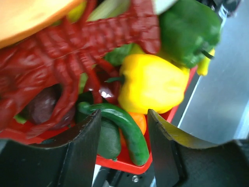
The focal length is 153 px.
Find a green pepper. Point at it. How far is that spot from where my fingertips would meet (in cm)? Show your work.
Where the fingertips would meet: pixel (123, 112), depth: about 14.9 cm
Green pepper: pixel (186, 31), depth: about 19.0 cm
Forward = object depth - fingertip depth = 19.0 - 14.9 = 4.1 cm
Right of the fingertips: about 7.9 cm
Down from the fingertips: about -9.7 cm
Straight-line distance = sqrt(forward^2 + right^2 + down^2) = sqrt(4.1^2 + 7.9^2 + (-9.7)^2) = 13.2 cm
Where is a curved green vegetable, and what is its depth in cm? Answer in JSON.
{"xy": [134, 134], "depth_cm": 20.7}
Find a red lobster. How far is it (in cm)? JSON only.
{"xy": [58, 50], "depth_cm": 14.3}
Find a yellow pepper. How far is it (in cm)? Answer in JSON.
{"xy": [152, 82], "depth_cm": 17.0}
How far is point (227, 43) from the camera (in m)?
0.45
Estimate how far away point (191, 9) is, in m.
0.20
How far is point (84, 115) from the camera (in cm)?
18.8
